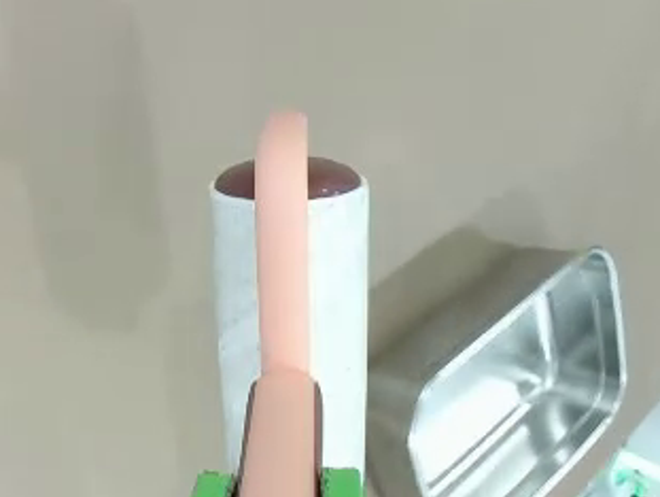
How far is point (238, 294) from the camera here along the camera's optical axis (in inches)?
7.74

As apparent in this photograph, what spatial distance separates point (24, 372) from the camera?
0.952ft

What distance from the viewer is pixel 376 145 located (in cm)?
39.4

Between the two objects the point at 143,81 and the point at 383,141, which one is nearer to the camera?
the point at 143,81

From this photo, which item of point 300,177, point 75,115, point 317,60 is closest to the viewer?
point 300,177

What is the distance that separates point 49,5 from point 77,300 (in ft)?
0.39

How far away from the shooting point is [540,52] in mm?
474

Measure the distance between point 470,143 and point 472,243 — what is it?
58 millimetres

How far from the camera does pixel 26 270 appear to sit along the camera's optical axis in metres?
0.29

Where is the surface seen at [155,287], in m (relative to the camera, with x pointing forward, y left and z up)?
(0.324, 0.074, -0.016)

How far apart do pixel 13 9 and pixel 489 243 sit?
0.30 meters

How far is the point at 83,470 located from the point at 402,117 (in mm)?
238

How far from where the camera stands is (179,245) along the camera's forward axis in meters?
0.33

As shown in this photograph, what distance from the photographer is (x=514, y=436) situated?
483 mm

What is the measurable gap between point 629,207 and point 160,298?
15.33 inches

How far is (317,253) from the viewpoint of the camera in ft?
0.61

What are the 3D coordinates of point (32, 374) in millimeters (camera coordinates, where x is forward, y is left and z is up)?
(292, 120, -50)

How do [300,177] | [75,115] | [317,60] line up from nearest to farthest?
[300,177]
[75,115]
[317,60]

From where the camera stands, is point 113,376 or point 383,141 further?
point 383,141

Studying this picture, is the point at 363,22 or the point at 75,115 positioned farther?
the point at 363,22

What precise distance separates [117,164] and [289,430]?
191 mm

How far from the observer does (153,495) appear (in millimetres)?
334

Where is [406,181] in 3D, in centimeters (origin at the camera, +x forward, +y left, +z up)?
(41.0, -4.1, 3.6)
